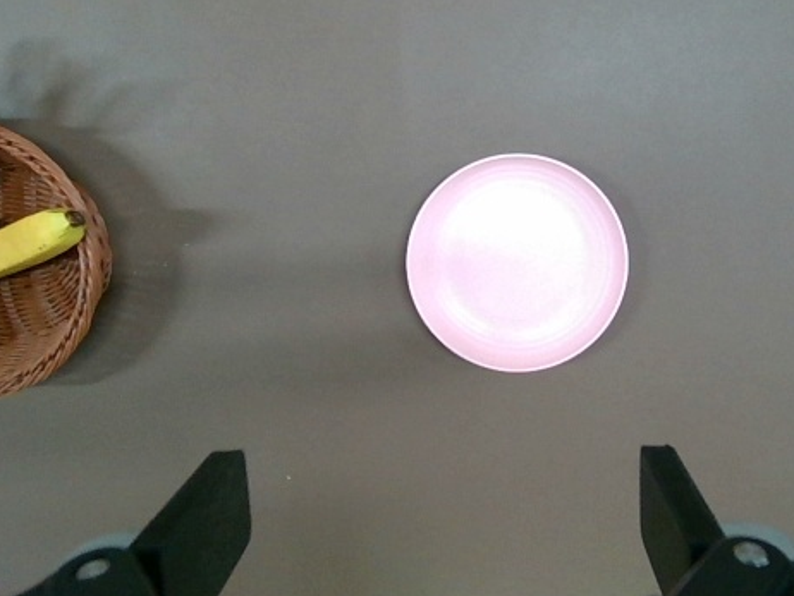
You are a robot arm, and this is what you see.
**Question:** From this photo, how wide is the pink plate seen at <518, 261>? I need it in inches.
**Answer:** 7.8 inches

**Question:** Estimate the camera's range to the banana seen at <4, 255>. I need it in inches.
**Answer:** 21.1 inches

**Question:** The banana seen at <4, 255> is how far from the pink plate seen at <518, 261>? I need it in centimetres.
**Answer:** 42.7 centimetres

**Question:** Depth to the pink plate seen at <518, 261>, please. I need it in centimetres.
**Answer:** 60.9 centimetres

